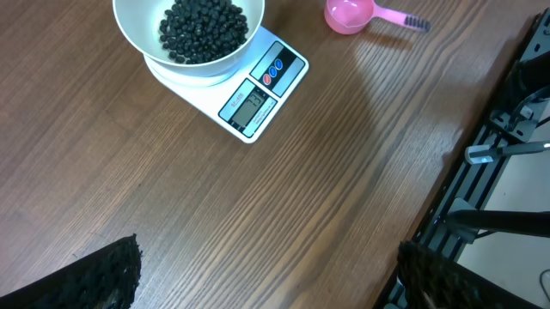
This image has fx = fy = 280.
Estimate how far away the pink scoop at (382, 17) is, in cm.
44.3
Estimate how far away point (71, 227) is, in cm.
35.3
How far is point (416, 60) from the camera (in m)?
0.44
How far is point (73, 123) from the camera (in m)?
0.37
